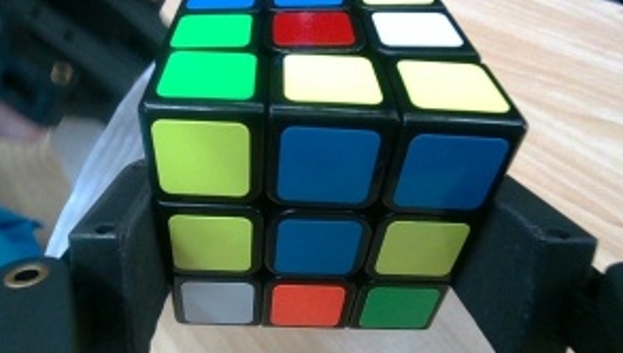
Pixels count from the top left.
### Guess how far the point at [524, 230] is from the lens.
It's about 0.072 m away.

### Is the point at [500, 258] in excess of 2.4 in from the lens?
yes

